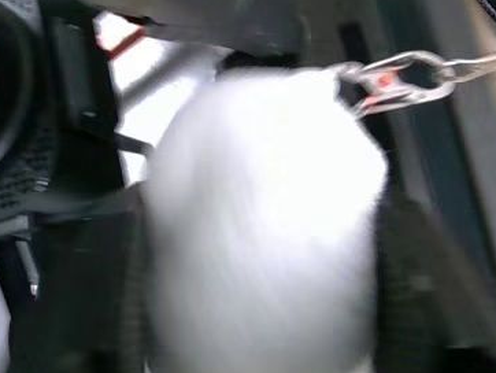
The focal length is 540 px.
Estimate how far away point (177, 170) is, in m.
0.088
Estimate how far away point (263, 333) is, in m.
0.075
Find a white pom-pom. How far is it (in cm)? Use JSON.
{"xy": [266, 176], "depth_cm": 7.9}
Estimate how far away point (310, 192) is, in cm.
7.7
